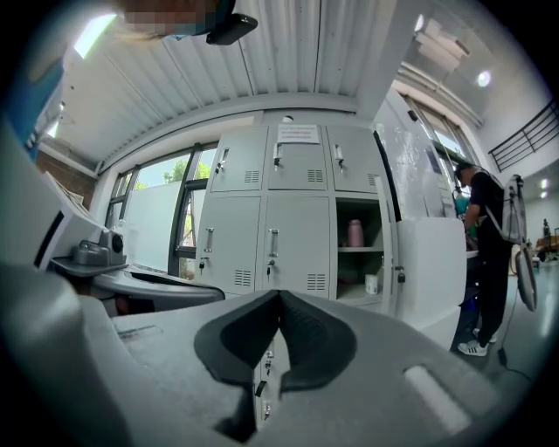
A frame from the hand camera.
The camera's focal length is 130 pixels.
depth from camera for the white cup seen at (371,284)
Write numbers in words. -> Four hundred ninety-one millimetres.
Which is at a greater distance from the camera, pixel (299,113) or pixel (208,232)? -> Pixel (299,113).
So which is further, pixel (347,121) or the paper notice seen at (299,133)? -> Pixel (347,121).
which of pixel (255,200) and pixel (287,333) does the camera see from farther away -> Pixel (255,200).
